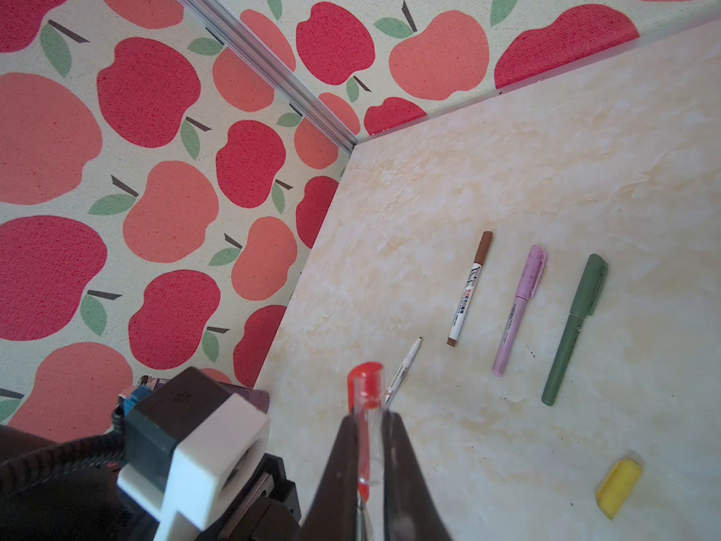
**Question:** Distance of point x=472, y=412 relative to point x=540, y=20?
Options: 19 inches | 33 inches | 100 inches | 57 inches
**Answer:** 19 inches

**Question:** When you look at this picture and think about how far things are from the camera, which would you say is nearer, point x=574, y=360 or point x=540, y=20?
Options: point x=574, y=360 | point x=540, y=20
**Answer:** point x=574, y=360

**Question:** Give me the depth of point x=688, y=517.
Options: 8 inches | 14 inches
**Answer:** 8 inches

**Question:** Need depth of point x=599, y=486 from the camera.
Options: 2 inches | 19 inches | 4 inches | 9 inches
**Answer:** 9 inches

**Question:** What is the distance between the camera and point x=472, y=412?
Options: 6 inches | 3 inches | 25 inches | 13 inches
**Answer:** 13 inches

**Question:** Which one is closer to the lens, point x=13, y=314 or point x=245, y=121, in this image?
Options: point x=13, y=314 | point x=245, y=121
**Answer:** point x=13, y=314

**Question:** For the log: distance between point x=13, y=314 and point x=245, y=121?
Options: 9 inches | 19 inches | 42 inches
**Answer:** 19 inches

